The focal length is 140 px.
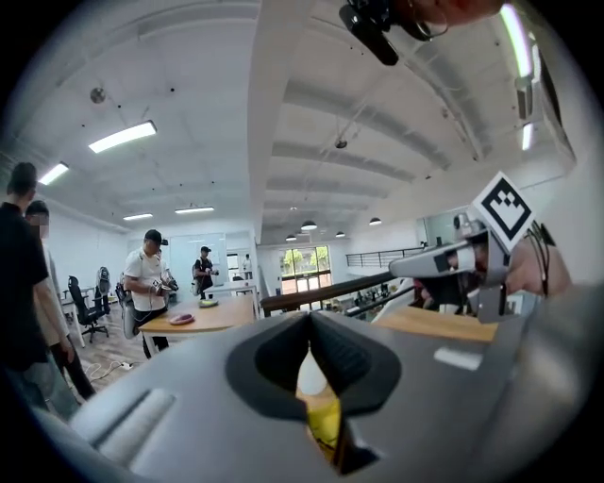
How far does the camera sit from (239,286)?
8.564ft

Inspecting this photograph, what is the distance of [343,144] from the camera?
1959 millimetres

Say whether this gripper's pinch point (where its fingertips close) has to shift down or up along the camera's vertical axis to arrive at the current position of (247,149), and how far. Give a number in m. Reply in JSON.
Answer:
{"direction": "up", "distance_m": 0.825}

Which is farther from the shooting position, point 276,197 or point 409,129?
point 276,197

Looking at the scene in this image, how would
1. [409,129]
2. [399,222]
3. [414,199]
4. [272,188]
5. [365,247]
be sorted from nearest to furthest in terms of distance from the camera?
[409,129] → [272,188] → [414,199] → [399,222] → [365,247]

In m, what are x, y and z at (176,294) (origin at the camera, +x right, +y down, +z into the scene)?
(-4.398, 1.848, 3.697)

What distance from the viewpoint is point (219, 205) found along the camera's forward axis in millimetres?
4723

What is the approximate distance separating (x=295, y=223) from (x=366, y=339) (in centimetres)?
690.4

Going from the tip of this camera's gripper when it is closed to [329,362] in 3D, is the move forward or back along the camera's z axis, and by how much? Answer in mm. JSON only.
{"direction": "back", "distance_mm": 33}

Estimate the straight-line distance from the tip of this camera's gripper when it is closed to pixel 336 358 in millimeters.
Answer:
44

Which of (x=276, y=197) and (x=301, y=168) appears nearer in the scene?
(x=301, y=168)

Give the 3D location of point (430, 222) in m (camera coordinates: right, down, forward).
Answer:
(5.838, -0.869, 5.311)

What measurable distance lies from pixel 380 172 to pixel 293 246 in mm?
4883

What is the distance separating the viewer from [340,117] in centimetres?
204.1

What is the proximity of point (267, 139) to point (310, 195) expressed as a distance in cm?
461.9

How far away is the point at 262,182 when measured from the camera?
5.367 ft

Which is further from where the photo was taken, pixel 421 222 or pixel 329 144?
pixel 421 222

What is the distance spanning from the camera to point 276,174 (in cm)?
412.9

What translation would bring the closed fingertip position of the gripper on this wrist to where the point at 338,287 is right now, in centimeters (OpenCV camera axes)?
(22.3, 26.9, 83.6)

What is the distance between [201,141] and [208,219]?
3.036 m

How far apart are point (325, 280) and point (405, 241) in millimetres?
4175

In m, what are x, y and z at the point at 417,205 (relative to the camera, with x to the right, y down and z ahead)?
(4.684, -1.488, 4.927)

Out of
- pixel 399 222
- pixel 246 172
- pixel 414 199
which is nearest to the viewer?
pixel 246 172

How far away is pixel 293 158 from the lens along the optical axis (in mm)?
3264

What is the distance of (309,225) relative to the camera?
4.527 metres

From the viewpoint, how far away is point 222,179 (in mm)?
3759

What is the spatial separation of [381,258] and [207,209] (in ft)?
23.843
